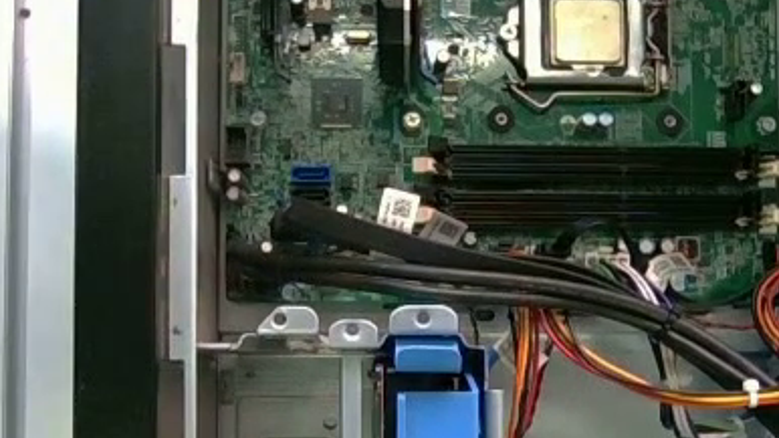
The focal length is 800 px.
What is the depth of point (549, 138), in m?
0.35
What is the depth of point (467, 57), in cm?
34.9
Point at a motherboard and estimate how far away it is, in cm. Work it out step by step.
Position in the image: (499, 43)
Opposite edges: (225, 70), (777, 70)
Size in pixels = 777 - 225 = 552 px
Physical size: about 24.5 cm
Distance from the camera = focal length * physical size / size in pixels = 800 * 24.5 / 552 = 35.5 cm
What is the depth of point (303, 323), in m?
0.20
